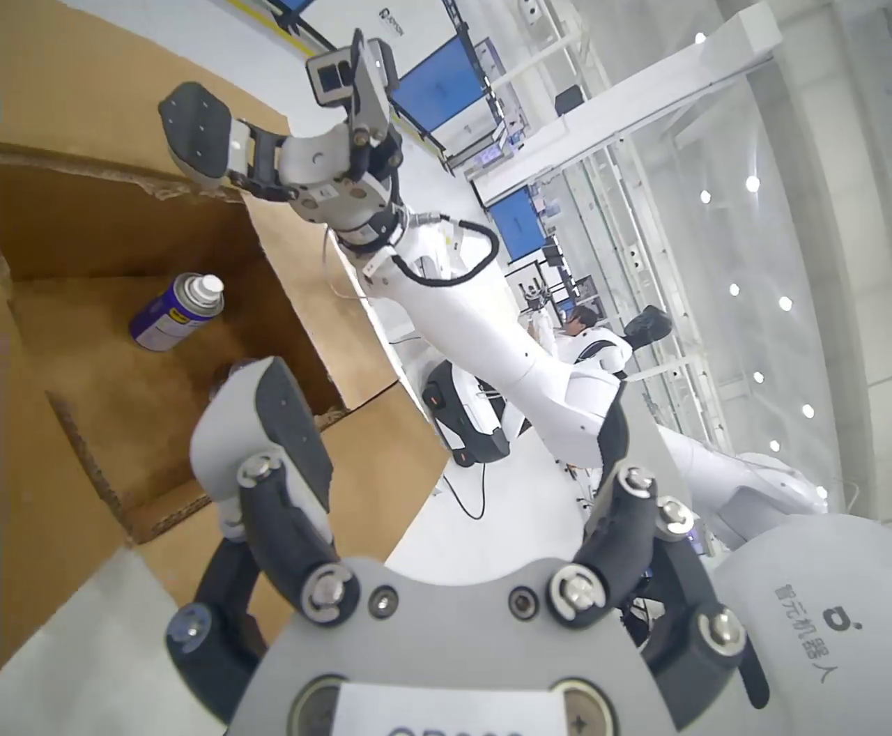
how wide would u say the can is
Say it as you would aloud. Forty millimetres
